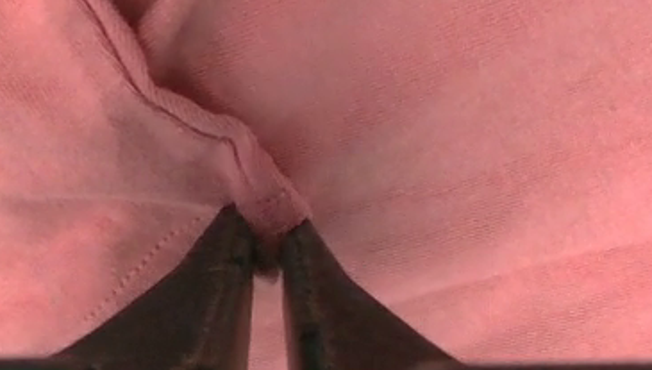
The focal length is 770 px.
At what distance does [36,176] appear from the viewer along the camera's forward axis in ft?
0.418

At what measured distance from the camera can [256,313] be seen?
6.15 inches

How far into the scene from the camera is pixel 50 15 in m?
0.107

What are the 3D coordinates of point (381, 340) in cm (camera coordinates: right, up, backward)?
(0.6, -1.7, -8.6)

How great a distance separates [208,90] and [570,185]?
0.215ft

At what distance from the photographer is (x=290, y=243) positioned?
0.408ft

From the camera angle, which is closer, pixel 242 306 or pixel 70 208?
pixel 242 306

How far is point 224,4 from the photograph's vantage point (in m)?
0.113

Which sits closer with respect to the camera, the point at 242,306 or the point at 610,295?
the point at 242,306

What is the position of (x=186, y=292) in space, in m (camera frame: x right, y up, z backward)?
(-0.018, -0.014, -0.100)

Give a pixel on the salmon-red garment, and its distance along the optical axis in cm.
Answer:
[606,54], 12.2 cm

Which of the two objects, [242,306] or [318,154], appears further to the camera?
[318,154]

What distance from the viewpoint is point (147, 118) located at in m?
0.120

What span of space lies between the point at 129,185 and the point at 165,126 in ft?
0.050

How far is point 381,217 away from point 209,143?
0.120 feet

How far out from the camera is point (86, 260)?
0.148m

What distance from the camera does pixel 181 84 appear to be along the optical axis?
0.120m

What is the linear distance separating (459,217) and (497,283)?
0.073 feet
